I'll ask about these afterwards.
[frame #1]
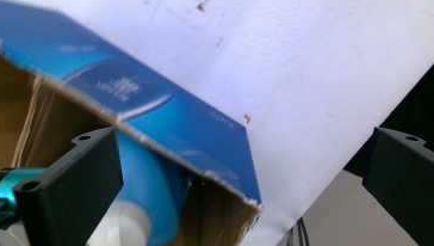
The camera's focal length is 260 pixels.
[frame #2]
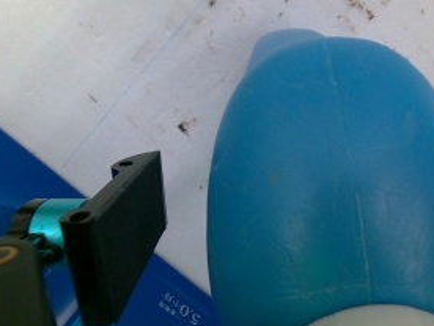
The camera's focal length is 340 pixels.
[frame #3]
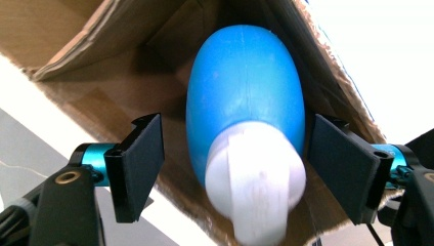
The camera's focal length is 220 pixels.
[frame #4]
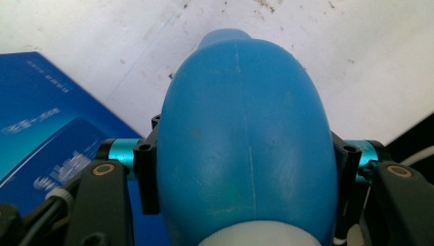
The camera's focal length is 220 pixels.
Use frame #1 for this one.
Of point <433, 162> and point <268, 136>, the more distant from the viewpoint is point <268, 136>.
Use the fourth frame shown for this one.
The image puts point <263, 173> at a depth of 6.4 cm.
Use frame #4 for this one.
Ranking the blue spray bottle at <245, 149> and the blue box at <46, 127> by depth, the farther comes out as the blue box.
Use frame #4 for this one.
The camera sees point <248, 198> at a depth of 6.2 cm.
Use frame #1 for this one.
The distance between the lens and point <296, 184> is 34.4 cm.
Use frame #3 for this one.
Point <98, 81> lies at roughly 13.4 cm from the camera.
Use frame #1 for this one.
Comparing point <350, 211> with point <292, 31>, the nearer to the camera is point <292, 31>.
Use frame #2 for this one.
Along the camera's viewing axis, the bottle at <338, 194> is 4.5 cm out.
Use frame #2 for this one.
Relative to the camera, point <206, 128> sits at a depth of 22.1 cm.
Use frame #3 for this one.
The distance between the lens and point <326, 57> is 8.6 cm.
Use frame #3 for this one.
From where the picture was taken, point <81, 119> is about 10.5 cm away.
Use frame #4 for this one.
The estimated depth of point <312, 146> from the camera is 7.0 cm.
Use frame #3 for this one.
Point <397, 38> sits 23.7 cm from the camera.
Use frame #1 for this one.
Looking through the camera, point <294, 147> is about 32.9 cm away.
